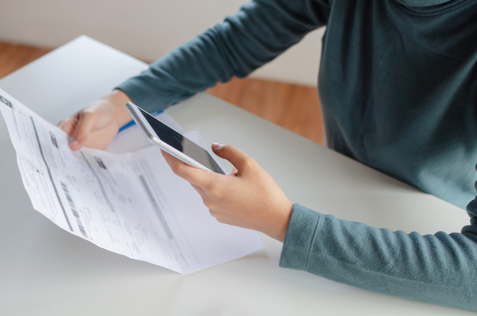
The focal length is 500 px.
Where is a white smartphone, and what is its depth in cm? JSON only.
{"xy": [173, 141], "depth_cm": 53.0}
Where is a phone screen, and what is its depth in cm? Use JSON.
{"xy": [182, 143], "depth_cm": 55.4}
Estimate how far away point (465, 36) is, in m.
0.595
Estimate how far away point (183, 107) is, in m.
0.795
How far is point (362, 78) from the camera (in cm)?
73.1
